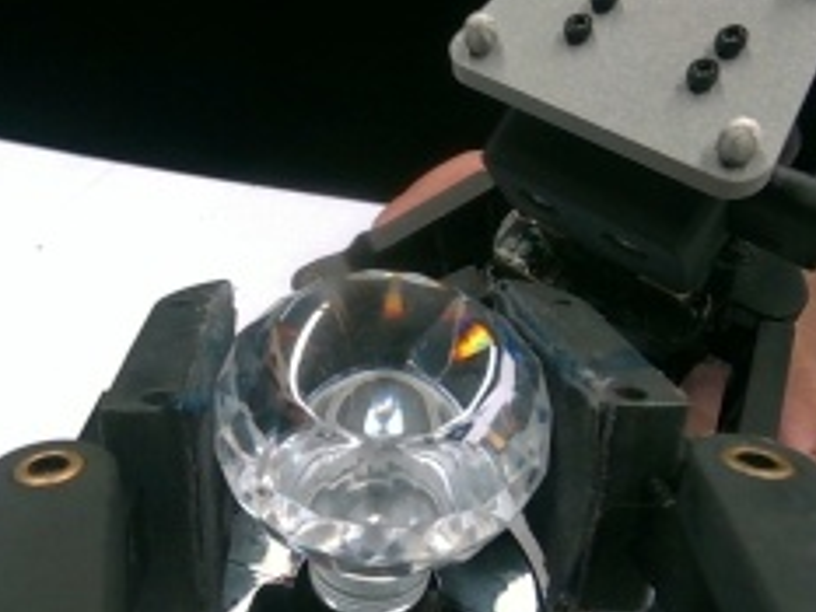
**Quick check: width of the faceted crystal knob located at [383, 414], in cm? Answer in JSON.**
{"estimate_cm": 4}

